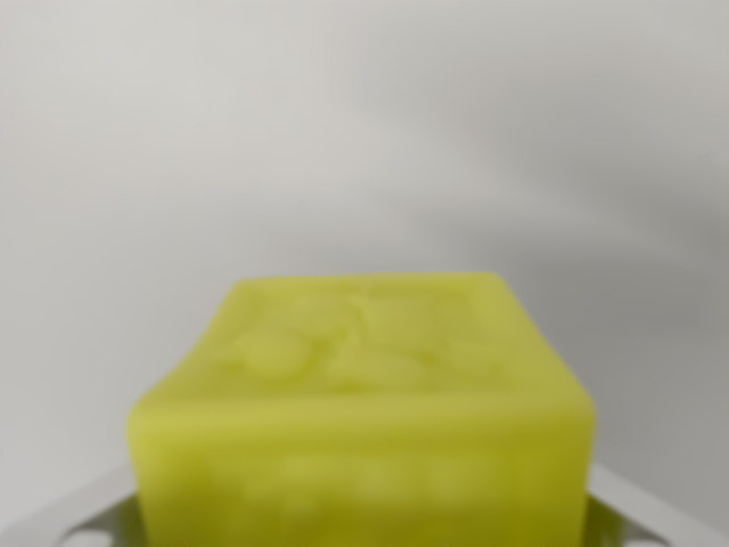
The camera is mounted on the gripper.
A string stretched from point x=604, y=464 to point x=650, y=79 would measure 17.2cm.
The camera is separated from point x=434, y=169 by 23.8cm.
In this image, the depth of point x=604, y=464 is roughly 27.3cm.
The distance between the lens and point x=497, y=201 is 24.1cm.
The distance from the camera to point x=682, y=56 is 22.4cm.
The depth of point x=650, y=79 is 22.6cm.
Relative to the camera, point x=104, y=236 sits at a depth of 25.0cm.
